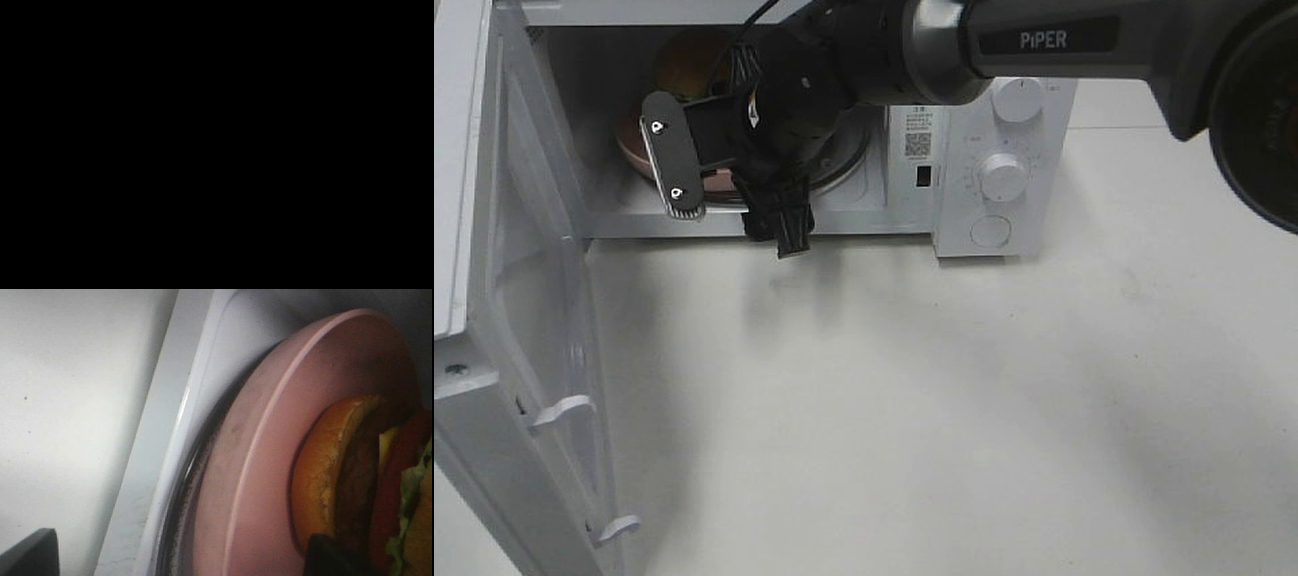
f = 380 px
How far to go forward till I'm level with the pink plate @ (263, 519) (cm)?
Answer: Depth-wise, along the approach, the pink plate @ (263, 519) lies in front of the fingers by 7.1 cm.
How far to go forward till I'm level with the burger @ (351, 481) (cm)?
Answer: Depth-wise, along the approach, the burger @ (351, 481) lies in front of the fingers by 6.5 cm.
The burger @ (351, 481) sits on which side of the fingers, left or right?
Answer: The burger @ (351, 481) is positioned to the gripper's right.
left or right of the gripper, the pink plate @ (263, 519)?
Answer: To line up with the pink plate @ (263, 519), the gripper must shift right.
